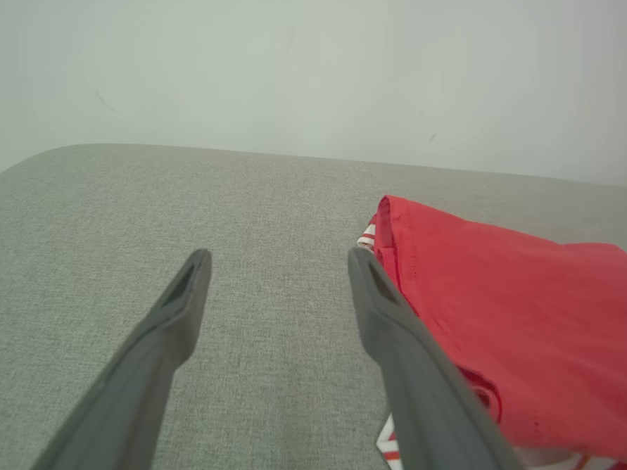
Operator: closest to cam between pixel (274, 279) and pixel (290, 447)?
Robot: Pixel (290, 447)
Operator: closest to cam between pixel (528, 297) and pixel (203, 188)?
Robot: Pixel (528, 297)
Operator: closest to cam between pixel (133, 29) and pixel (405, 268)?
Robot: Pixel (405, 268)
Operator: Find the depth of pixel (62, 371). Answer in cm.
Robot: 16.9 centimetres
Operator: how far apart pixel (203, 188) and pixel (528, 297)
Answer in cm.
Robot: 28.7 centimetres
